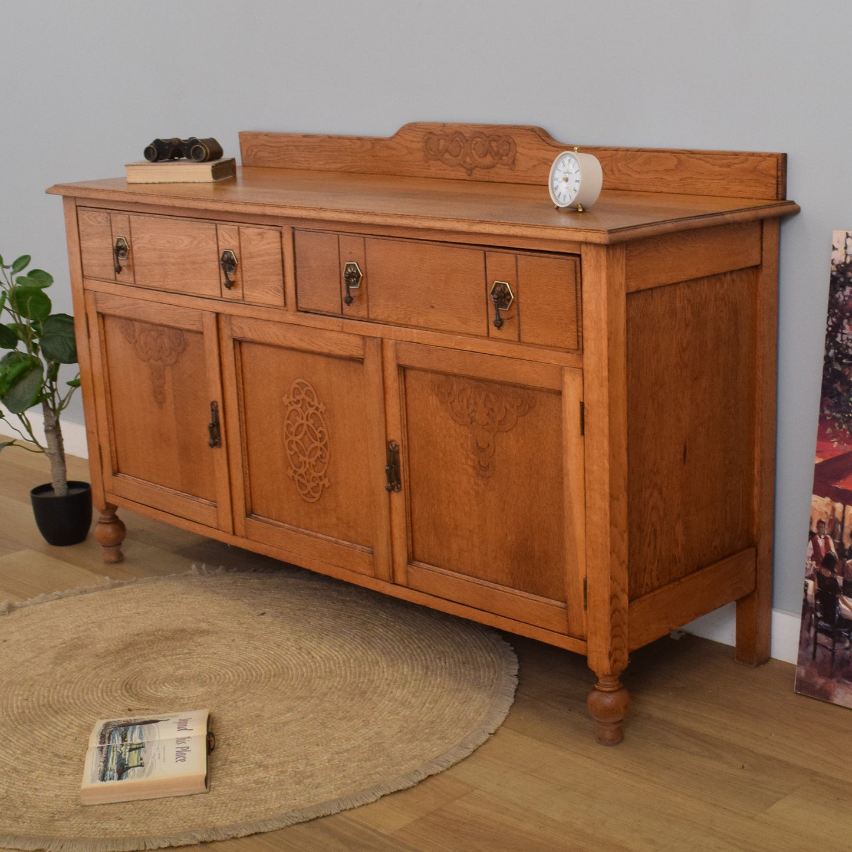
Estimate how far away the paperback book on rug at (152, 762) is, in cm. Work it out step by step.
Edge pixels: (85, 763), (207, 751)
Actual span ≈ 21.9 cm
Span in pixels = sqrt((207 - 85)^2 + (763 - 751)^2) = 123 px
Focal length ≈ 1190 px
Depth = focal length * actual span / span in pixels = 1190 * 21.9 / 123 = 211.9 cm
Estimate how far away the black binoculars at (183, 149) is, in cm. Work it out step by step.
Edge pixels: (143, 150), (223, 150)
Actual span ≈ 20.2 cm
Span in pixels = 223 - 143 = 80 px
Depth = focal length * actual span / span in pixels = 1190 * 20.2 / 80 = 300.5 cm
